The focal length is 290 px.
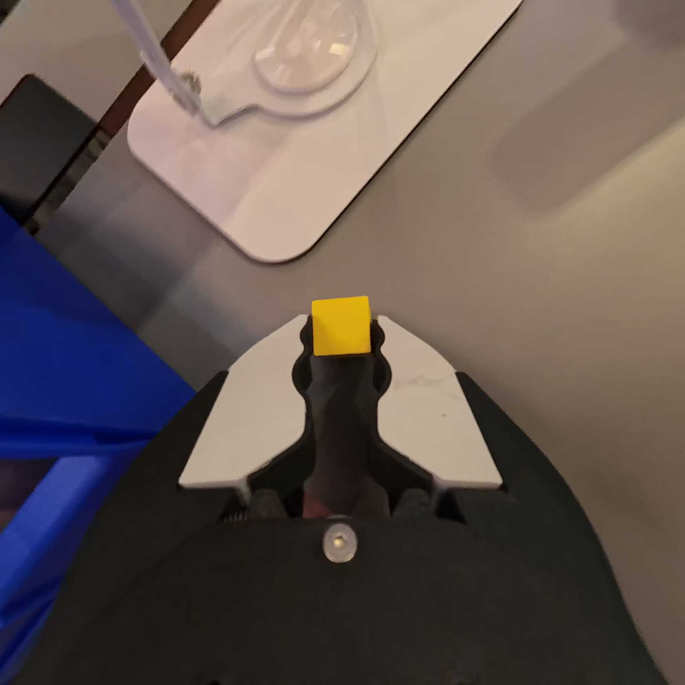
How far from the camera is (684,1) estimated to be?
14.6 centimetres

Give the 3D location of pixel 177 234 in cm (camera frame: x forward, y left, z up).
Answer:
(18.3, 10.5, 6.9)

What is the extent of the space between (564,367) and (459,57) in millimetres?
177

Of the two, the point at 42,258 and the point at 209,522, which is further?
the point at 42,258

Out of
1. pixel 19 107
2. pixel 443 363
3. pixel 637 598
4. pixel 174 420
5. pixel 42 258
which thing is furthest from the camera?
pixel 19 107

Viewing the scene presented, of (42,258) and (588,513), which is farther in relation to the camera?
(42,258)

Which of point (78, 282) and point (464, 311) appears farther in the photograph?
point (78, 282)

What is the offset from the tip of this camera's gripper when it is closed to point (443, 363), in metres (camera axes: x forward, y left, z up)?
(-0.047, -0.034, -0.017)

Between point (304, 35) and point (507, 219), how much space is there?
161 millimetres

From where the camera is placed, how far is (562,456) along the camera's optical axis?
0.131m

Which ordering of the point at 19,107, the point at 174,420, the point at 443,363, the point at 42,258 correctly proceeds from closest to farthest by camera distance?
the point at 174,420
the point at 443,363
the point at 42,258
the point at 19,107

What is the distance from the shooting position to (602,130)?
14.5cm

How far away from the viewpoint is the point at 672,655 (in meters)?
0.115

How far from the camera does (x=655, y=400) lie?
127mm

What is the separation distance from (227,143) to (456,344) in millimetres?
184

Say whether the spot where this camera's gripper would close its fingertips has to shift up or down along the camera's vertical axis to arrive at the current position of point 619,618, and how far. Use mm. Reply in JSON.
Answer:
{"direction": "down", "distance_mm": 53}

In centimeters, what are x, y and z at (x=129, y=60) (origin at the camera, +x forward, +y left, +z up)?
(21.0, 15.5, 20.5)

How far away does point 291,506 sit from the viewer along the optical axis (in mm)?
148

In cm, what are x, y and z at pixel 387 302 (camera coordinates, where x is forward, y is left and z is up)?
(15.4, -2.4, 2.1)

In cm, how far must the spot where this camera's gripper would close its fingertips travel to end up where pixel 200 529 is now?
10.3

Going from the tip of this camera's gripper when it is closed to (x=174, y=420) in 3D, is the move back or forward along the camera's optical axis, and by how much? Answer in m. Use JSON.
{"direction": "back", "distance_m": 0.067}

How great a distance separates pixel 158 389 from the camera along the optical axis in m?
0.132

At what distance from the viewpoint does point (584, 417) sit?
0.131 m

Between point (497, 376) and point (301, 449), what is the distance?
0.111 metres

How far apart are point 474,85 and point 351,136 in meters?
0.073

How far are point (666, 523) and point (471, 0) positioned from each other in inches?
11.04

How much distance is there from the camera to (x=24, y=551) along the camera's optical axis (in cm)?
8.3
